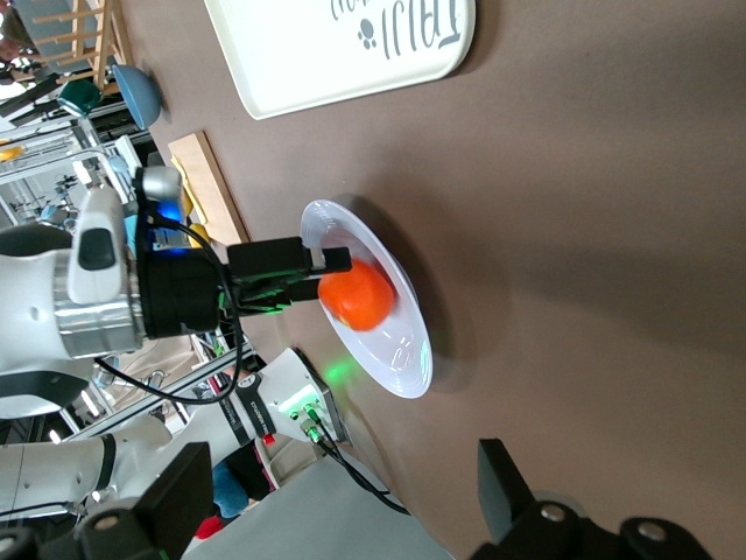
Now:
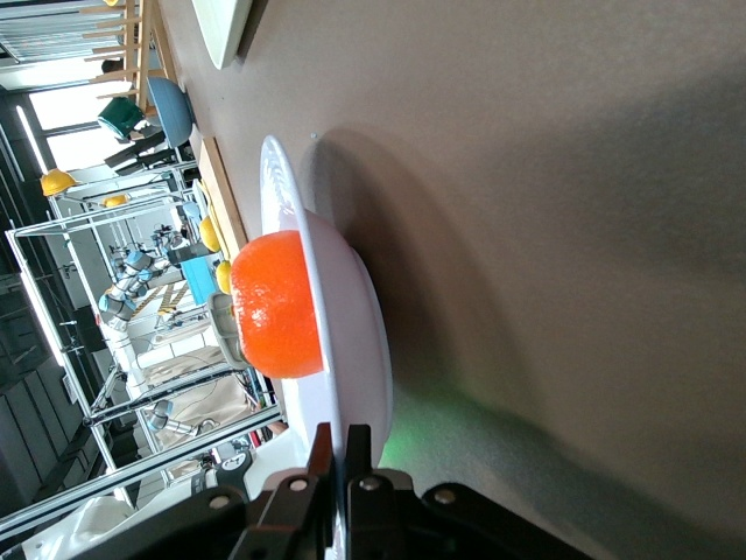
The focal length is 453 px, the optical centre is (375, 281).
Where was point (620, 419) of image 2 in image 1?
[485, 303]
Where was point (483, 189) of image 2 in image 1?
[440, 232]
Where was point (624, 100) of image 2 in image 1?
[479, 223]
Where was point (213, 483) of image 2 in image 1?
[236, 399]
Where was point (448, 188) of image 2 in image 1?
[426, 228]
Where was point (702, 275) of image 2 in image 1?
[498, 266]
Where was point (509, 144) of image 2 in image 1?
[450, 222]
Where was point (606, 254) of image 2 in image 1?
[478, 258]
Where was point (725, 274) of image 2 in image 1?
[502, 266]
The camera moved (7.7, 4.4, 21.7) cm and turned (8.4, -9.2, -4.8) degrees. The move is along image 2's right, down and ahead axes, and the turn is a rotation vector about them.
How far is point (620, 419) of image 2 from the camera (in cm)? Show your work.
Match in image 1: (485, 303)
Lens distortion: small
With the camera's turn undone = (485, 303) rotated by (-8.4, 9.2, 4.8) degrees = (564, 387)
Disparity in x = 564 − 620 = -56 px
Pixels from centre = 564 − 375 = 189 px
Depth = (focal length × move right − pixels from centre × move ahead) ÷ disparity = (453 × 7.7 − 189 × 21.7) ÷ (-56) = (3488.1 − 4101.3) ÷ (-56) = -613.2 ÷ (-56) = 11.0 cm
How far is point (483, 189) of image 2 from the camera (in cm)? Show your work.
Match in image 1: (440, 232)
Lens distortion: small
With the camera's turn undone = (440, 232) rotated by (-8.4, 9.2, 4.8) degrees = (517, 307)
Disparity in y = 307 − 189 = 118 px
Pixels from centre = 307 − 281 = 26 px
Depth = (focal length × move down − pixels from centre × move ahead) ÷ disparity = (453 × 4.4 − 26 × 21.7) ÷ 118 = (1993.2 − 564.2) ÷ 118 = 1429 ÷ 118 = 12.1 cm
